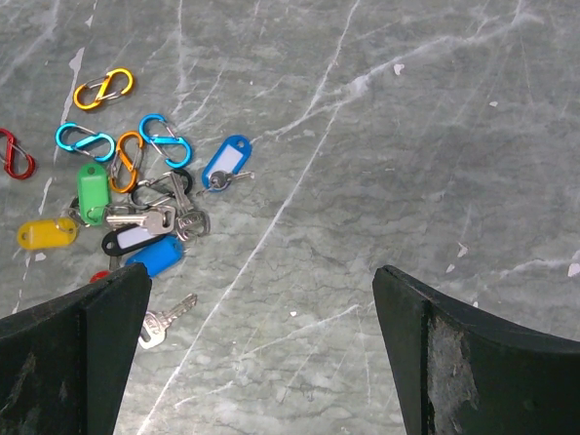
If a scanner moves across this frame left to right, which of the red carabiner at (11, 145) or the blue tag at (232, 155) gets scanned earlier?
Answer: the red carabiner
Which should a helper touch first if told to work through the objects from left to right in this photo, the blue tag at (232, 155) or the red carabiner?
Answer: the red carabiner
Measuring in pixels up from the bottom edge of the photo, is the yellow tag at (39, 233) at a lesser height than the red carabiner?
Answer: yes
